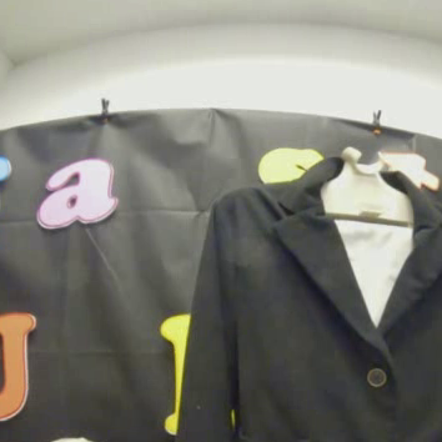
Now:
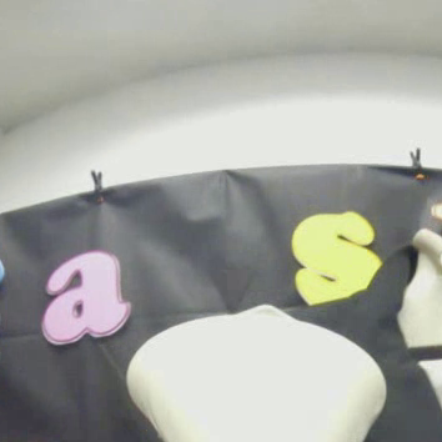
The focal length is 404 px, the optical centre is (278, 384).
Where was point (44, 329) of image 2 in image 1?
[38, 216]
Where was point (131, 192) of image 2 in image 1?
[131, 118]
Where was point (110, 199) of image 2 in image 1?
[113, 121]
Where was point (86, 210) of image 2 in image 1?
[91, 128]
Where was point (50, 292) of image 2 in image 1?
[49, 188]
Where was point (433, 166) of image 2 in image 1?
[390, 126]
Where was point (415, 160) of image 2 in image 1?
[375, 119]
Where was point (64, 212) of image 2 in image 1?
[71, 128]
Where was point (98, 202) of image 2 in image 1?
[102, 123]
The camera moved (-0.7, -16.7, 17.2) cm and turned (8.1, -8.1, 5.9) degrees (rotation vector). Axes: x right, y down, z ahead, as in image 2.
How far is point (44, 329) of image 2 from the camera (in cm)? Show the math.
Match in image 1: (38, 216)
Lens distortion: too large to triangulate
Depth by eye ≈ 78.8 cm
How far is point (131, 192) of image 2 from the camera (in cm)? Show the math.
Match in image 1: (131, 118)
Lens distortion: too large to triangulate
Depth by eye ≈ 82.1 cm
